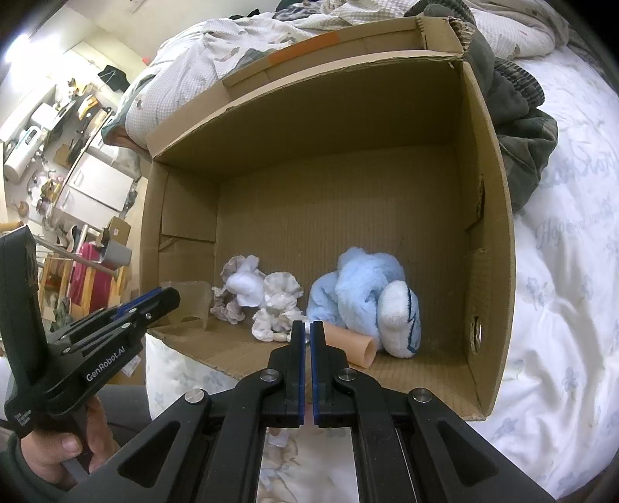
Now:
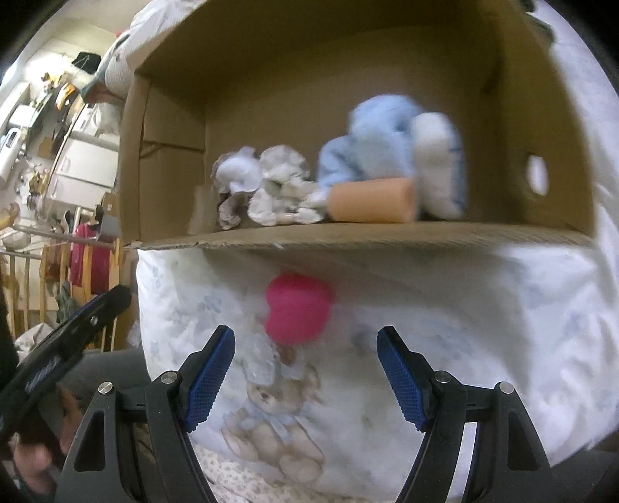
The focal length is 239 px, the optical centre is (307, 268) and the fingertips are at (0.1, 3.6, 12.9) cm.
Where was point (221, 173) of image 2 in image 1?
[230, 287]
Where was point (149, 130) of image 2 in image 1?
[167, 223]
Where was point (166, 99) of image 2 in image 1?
[183, 190]
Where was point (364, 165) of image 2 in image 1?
[342, 316]
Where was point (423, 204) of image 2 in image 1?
[383, 347]
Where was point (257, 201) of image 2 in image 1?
[259, 321]
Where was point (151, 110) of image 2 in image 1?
[169, 201]
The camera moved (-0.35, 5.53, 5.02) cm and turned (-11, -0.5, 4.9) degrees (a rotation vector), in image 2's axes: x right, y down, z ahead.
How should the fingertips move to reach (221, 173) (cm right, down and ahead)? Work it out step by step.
In image 1: (230, 287)
Lens distortion: too large to triangulate
Depth by eye ~ 16.8 cm
Right of the camera ~ -6.8 cm
Down from the camera ~ -7.4 cm
Offset = (right, down, depth) - fingertips = (-6.8, -7.4, 16.8) - (0.1, 3.6, 12.9) = (-6.9, -11.0, 3.9) cm
Between the fingers? no
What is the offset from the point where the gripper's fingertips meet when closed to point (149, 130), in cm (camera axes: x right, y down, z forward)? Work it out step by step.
In image 1: (167, 223)
Lens distortion: too large to triangulate
Depth by eye ~ 16.2 cm
Right of the camera ~ -15.2 cm
Down from the camera ~ -13.3 cm
Offset = (right, down, depth) - fingertips = (-15.2, -13.3, 16.2) - (0.1, 3.6, 12.9) = (-15.3, -16.9, 3.3) cm
Between the fingers? no
